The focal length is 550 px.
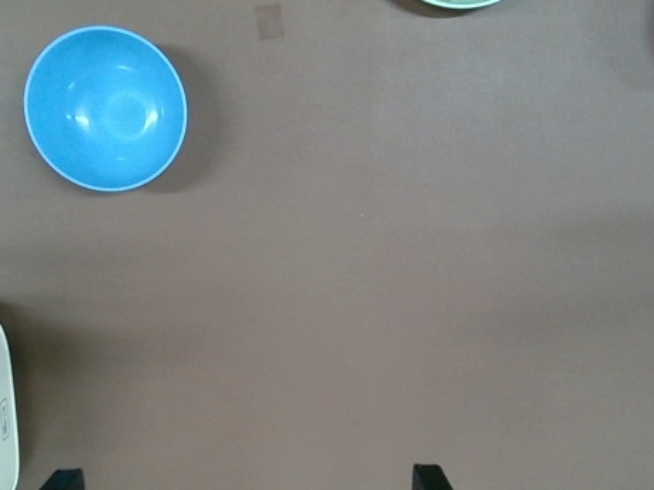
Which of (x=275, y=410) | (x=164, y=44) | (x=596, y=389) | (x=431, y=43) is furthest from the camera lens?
(x=596, y=389)

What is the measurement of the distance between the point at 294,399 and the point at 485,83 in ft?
1.220

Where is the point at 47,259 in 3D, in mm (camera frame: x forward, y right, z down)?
(520, -273, 14)

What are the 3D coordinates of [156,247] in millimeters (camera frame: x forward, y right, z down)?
(533, -168, 2)

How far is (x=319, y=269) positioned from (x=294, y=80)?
18.5 cm

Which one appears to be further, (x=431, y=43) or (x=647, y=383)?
(x=647, y=383)

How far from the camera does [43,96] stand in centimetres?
45.8

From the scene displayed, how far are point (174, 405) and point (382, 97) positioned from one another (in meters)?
0.376

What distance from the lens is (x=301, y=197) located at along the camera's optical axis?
54.5 centimetres

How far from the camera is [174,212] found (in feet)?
1.740

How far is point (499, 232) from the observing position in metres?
0.579

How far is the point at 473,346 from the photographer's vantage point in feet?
1.959

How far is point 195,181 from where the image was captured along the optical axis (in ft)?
1.733

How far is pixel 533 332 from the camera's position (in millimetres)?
604

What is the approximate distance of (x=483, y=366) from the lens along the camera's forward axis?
603 millimetres

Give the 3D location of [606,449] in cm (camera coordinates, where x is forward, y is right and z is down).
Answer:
(64.1, 31.8, 23.4)

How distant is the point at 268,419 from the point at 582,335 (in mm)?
350

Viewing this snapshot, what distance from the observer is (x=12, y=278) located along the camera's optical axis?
1.701ft

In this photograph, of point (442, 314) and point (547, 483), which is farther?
point (547, 483)

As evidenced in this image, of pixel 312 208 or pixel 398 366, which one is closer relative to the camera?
pixel 312 208

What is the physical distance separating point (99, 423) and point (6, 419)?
8.9cm

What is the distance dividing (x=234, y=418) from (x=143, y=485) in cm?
12.6

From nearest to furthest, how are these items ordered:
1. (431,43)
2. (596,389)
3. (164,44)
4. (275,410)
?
(164,44), (431,43), (275,410), (596,389)
